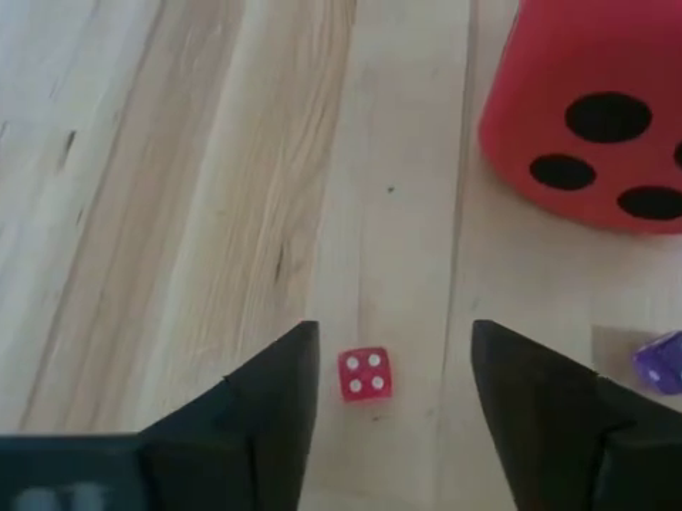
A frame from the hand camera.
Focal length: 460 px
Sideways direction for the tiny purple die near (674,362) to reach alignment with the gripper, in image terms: left.
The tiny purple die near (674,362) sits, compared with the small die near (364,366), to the right in the photo.
